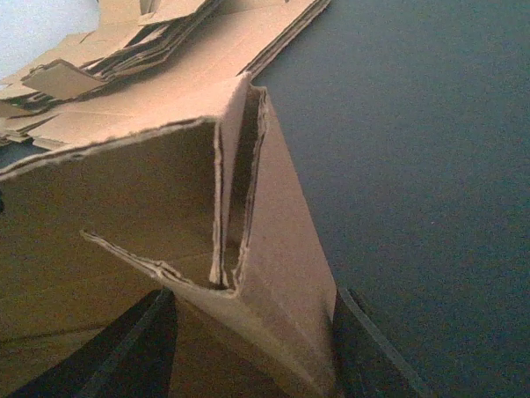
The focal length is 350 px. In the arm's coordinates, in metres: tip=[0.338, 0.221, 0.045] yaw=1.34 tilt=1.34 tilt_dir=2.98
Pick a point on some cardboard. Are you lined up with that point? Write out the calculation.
Cardboard: at (250, 287)
Where the gripper would land, going straight down: (294, 372)
Error right in the image ≈ 0.012 m, ignoring height (the point only appears left of the landing spot because of the viewpoint)
Error up in the image ≈ -0.021 m, ignoring height (the point only appears above the landing spot because of the viewpoint)
Image right, in the arm's axes = (cos(yaw), sin(yaw)) = (cos(1.34), sin(1.34)) = (0.229, 0.973)
Image up, in the arm's axes = (-sin(yaw), cos(yaw)) = (-0.973, 0.229)
Move = error right * image right + error up * image up = 0.012 * (0.229, 0.973) + (-0.021) * (-0.973, 0.229) = (0.023, 0.007) m
Goal = tip + move = (0.338, 0.221) + (0.023, 0.007) = (0.361, 0.228) m
Distance to move = sqrt(0.023^2 + 0.007^2) = 0.024 m
Lined up (within 0.02 m)? 0.024 >= 0.02, so no
